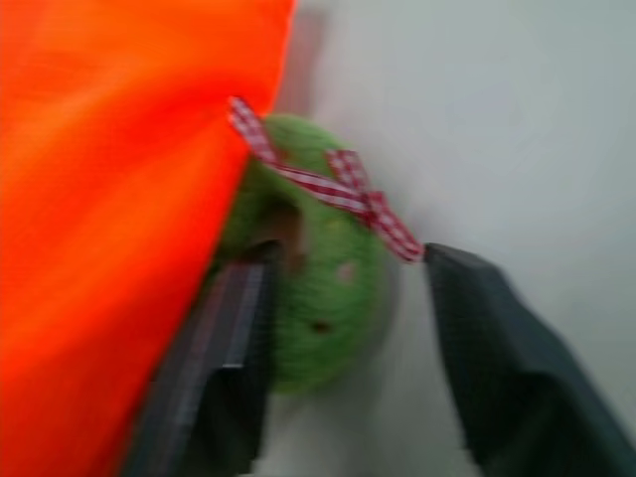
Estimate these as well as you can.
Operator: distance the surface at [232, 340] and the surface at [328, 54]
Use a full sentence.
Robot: A straight line from the surface at [232, 340] to the surface at [328, 54] would be 12.7 cm long.
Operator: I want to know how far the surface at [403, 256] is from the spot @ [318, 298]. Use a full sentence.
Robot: The 3D distance between the surface at [403, 256] and the spot @ [318, 298] comes to 2.4 cm.
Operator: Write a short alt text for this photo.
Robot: Gripper over a green plush ring beside orange cloth
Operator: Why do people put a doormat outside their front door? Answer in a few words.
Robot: To wipe dirt off shoes
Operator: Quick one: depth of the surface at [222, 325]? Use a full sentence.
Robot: The z-distance from the camera to the surface at [222, 325] is 6.6 cm.
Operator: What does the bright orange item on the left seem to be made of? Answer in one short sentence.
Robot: It seems to be made of smooth fabric.
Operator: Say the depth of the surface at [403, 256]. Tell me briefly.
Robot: The surface at [403, 256] is at a depth of 10.1 cm.
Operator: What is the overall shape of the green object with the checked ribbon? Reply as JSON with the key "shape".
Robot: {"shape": "ring"}
